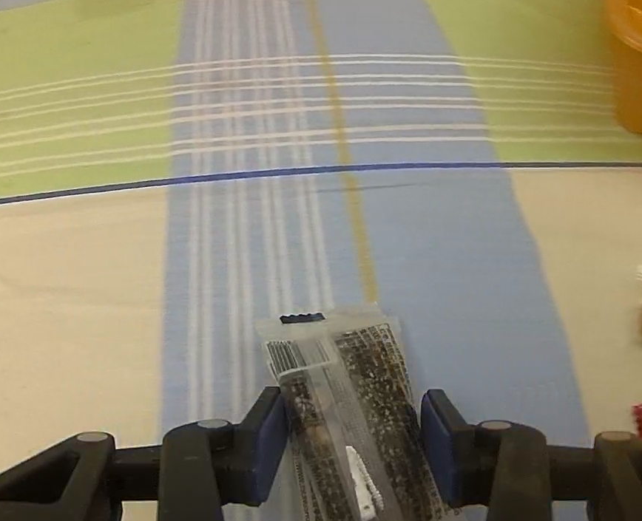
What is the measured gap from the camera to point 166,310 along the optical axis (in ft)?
0.64

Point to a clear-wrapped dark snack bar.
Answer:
[348,413]

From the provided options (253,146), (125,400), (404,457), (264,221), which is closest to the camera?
(404,457)

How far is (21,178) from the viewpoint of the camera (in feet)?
0.75

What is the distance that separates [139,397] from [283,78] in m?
0.17

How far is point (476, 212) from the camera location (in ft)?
0.73

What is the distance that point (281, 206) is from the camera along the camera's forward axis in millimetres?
222

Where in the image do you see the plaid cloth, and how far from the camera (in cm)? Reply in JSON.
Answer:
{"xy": [38, 280], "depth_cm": 20.1}

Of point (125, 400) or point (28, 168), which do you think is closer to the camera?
point (125, 400)

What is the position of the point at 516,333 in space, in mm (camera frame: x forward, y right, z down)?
(194, 72, 27)

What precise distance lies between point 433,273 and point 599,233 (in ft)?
0.27

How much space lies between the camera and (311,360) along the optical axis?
0.15 m

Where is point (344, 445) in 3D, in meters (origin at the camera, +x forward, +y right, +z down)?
(0.142, 0.006, 0.049)

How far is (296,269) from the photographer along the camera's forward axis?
0.677 feet

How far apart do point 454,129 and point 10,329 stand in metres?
0.21

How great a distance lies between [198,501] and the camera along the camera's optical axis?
0.07 m

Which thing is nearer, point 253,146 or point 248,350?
point 248,350

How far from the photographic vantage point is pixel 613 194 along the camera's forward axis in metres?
0.23

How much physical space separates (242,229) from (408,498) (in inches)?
4.80
